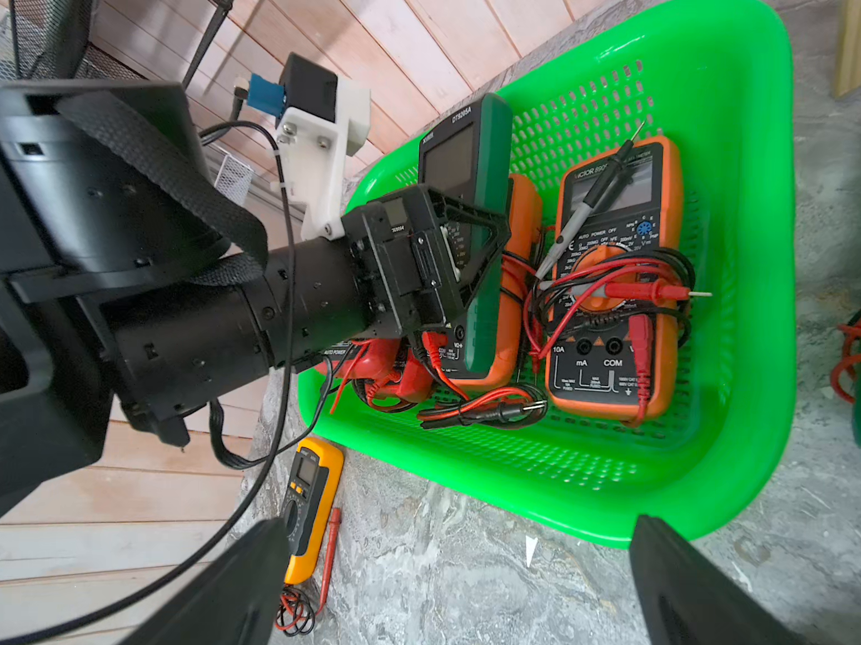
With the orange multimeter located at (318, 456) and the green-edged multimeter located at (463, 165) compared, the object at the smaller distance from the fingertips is the green-edged multimeter.
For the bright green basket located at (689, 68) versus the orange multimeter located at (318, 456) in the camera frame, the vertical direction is up.
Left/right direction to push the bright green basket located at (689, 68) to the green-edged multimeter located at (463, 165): left.
